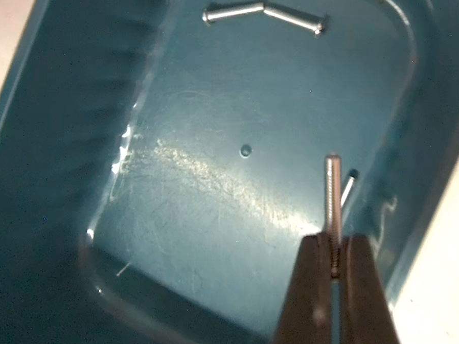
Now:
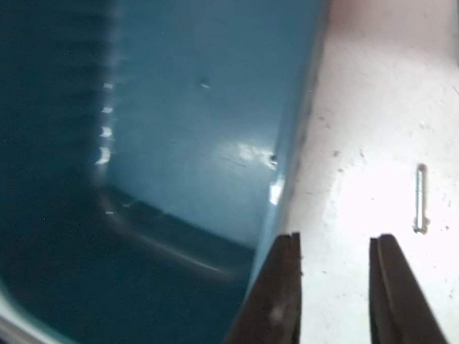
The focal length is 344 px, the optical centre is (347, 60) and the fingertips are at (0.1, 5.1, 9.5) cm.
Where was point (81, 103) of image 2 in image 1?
[88, 149]
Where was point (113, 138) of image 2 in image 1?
[115, 191]
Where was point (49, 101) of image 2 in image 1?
[57, 151]
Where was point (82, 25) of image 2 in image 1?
[115, 63]
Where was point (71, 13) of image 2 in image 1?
[107, 48]
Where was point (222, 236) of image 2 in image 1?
[235, 322]
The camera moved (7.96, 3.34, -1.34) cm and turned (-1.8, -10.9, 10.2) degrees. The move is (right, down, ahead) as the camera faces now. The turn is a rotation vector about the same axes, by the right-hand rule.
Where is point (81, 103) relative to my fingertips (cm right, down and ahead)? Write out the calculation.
Same point in image 1: (88, 149)
Lens distortion: small
Without the rotation = (88, 149) rotated by (1.8, 10.9, -10.2) degrees = (196, 163)
Shift in x = 196 − 81 = 115 px
Pixels from centre = 196 − 347 = -151 px
Depth = (focal length × move right − pixels from centre × move ahead) / shift = (344 × 7.96 − (-151) × (-1.34)) / 115 = (2738.24 − 202.34) / 115 = 2535.9 / 115 = 22.1 cm
Right of the camera ≈ -17.1 cm
Down from the camera ≈ 2.6 cm
Offset = (right, down, depth) − fingertips = (-17.1, 2.6, 22.1) − (0.1, 5.1, 9.5) = (-17.2, -2.5, 12.6) cm
If I closed now, would that point be between the fingertips? no
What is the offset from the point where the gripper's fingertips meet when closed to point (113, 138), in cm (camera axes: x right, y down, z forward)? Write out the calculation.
Same point in image 1: (115, 191)
Lens distortion: small
Without the rotation = (115, 191) rotated by (1.8, 10.9, -10.2) degrees = (224, 197)
Shift in x = 224 − 113 = 111 px
Pixels from centre = 224 − 347 = -123 px
Depth = (focal length × move right − pixels from centre × move ahead) / shift = (344 × 7.96 − (-123) × (-1.34)) / 111 = (2738.24 − 164.82) / 111 = 2573.42 / 111 = 23.2 cm
Right of the camera ≈ -15.8 cm
Down from the camera ≈ 4.9 cm
Offset = (right, down, depth) − fingertips = (-15.8, 4.9, 23.2) − (0.1, 5.1, 9.5) = (-15.9, -0.2, 13.7) cm
If I closed now, would that point be between the fingertips? no
